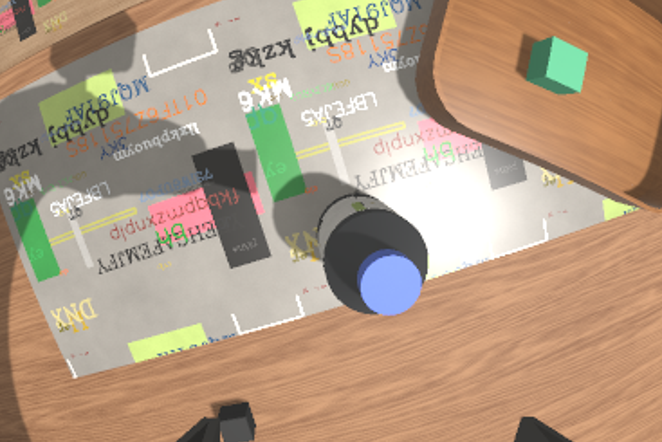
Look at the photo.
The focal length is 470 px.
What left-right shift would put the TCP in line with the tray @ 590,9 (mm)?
right by 221
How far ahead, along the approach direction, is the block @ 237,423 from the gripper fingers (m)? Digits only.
0.219
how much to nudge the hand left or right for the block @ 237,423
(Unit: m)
left by 0.065
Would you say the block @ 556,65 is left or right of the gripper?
right
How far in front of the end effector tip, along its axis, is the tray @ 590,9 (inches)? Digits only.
9.5
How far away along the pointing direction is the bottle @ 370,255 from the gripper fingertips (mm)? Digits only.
128
